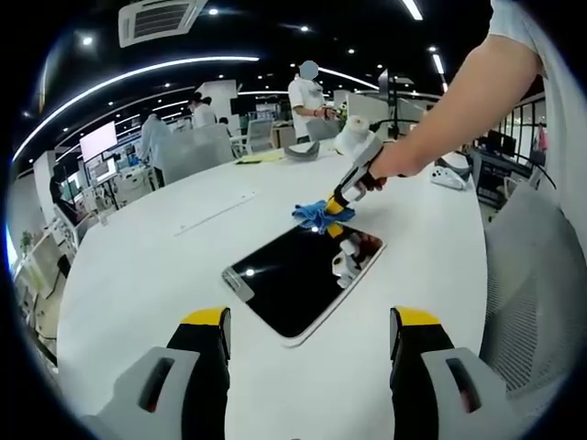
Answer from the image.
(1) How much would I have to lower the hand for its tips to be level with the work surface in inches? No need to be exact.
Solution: I'd estimate 4 in.
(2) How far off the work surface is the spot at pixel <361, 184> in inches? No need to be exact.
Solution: Its height is 3 in.
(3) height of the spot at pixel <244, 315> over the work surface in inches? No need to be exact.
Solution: Its height is 0 in.
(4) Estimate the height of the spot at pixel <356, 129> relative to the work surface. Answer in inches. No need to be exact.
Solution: It's 7 in up.
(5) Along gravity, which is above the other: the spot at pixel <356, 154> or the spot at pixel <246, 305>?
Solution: It's the spot at pixel <356, 154>.
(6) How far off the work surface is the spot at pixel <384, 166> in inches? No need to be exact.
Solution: Its height is 5 in.
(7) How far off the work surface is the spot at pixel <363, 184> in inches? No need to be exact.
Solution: It's 3 in up.
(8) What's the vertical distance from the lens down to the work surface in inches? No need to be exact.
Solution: It's 8 in up.
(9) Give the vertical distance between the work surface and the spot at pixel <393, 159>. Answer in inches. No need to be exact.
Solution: It's 6 in up.
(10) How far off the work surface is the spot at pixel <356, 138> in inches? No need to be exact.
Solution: It's 7 in up.
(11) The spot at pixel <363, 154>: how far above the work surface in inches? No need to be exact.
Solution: Its height is 6 in.
